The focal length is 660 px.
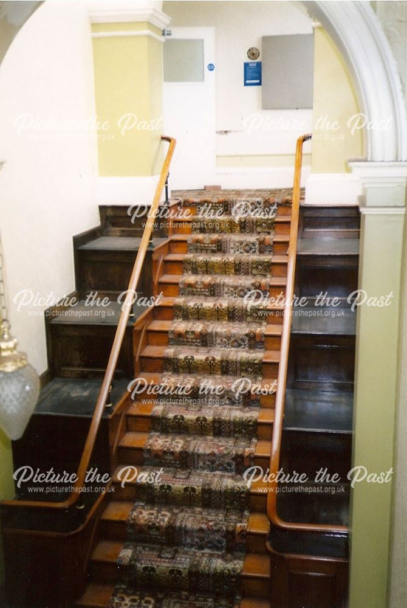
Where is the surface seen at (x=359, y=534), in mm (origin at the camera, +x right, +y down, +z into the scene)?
(884, 1303, 3752)

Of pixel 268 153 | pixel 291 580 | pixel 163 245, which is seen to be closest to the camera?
pixel 291 580

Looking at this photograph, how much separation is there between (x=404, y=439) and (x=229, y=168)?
665cm

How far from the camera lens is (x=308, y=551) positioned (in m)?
4.44

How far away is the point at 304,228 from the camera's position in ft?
23.0

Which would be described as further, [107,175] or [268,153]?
[268,153]

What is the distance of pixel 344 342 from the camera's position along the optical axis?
228 inches

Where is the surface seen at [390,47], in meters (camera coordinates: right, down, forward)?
(0.85, -1.17, 3.03)

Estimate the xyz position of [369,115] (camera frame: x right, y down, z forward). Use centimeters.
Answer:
(78, -89, 313)

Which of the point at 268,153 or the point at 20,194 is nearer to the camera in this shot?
the point at 20,194

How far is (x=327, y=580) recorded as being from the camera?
436 centimetres

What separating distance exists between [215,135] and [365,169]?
6.40 meters

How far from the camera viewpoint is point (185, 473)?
526cm

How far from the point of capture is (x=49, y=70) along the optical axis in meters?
5.78

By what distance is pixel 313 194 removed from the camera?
7117 millimetres

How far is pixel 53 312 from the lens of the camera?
5.99 m

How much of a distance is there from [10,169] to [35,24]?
1.35 m

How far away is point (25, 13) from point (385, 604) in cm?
374

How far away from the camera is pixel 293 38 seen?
8922 millimetres

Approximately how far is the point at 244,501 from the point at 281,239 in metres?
2.75

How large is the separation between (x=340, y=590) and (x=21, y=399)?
9.68ft

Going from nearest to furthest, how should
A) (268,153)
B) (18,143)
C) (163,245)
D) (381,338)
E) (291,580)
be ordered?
(381,338)
(291,580)
(18,143)
(163,245)
(268,153)

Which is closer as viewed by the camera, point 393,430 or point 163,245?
point 393,430
